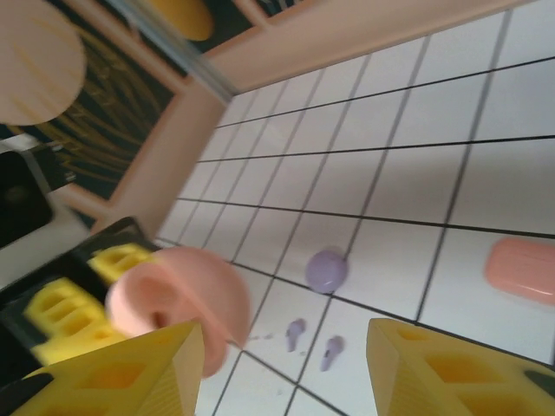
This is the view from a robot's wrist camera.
[request] What's the z-distance of the small lilac case at pixel (x=326, y=270) from the camera, in millimetres? Just the number.
[reply] 382
[request] Distance of the salmon-pink case at pixel (x=520, y=269) from the lens, in millimetres? Just the number.
[reply] 260
[request] What's the as-the-crow-flies distance from the small lilac case at pixel (x=326, y=270) to the salmon-pink case at pixel (x=520, y=269), in millimetres? Just the number.
[reply] 181
[request] Does the small lilac case at pixel (x=326, y=270) measure less than 25 millimeters from side to side? True or false?
[reply] False
